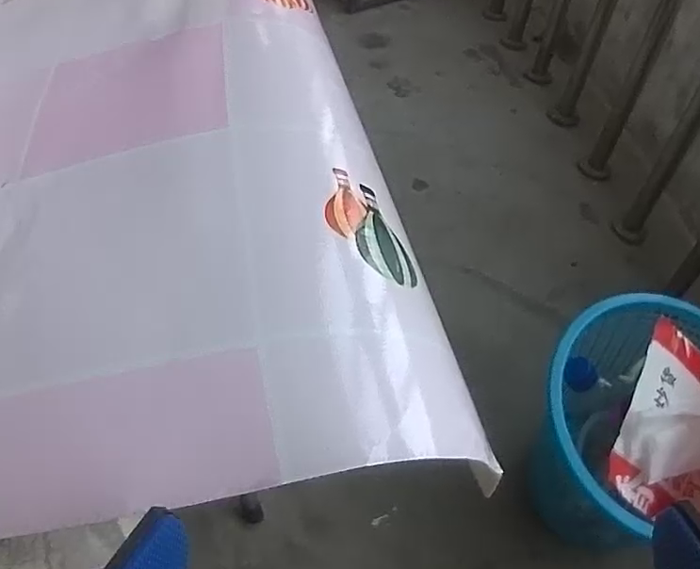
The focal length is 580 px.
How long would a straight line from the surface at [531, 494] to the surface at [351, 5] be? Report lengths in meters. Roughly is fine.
About 1.11m
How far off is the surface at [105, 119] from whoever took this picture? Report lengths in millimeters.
About 234mm
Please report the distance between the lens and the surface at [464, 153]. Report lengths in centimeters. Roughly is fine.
About 95cm
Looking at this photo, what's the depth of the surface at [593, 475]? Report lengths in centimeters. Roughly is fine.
About 44cm
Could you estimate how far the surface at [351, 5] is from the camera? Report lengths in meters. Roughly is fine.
About 1.23m
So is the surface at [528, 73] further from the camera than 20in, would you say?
Yes
